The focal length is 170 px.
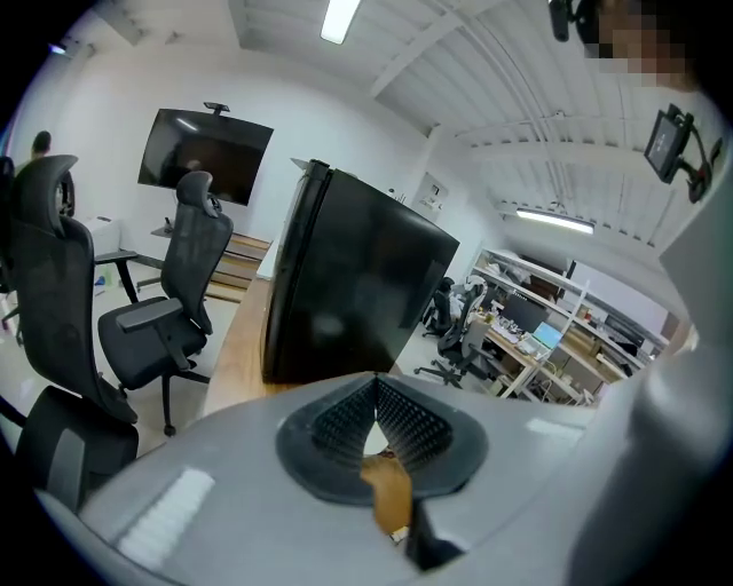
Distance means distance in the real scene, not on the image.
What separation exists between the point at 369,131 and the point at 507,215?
340.5 centimetres

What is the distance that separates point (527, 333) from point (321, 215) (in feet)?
8.993

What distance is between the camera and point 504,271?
9.777 feet

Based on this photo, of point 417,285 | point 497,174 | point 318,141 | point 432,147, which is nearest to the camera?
point 417,285

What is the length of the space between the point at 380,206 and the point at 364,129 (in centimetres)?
202.7

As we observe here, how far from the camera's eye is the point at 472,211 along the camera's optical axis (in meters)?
2.460

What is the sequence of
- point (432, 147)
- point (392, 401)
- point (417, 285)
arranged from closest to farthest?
1. point (392, 401)
2. point (417, 285)
3. point (432, 147)

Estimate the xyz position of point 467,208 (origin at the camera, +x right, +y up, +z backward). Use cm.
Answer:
(158.1, 131.5, -239.0)

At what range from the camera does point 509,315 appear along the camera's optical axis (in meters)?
2.043

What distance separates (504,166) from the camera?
5.707 feet

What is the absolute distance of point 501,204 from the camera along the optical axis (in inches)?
107.46

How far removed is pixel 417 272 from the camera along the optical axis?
38.4 centimetres

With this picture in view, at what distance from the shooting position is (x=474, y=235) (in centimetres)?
270.8

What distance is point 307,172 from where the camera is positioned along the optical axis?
231 mm

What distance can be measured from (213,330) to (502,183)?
4217 mm

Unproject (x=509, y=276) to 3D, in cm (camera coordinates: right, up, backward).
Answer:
(297.6, 31.1, -307.5)

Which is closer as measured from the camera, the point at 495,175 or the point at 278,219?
the point at 278,219

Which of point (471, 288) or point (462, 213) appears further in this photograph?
point (462, 213)

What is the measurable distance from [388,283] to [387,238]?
0.315 ft

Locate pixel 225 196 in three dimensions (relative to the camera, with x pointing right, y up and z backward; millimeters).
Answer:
(-1199, 794, -1089)

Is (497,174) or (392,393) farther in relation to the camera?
(497,174)

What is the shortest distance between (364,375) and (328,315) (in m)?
0.254

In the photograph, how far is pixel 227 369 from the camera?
0.334 m
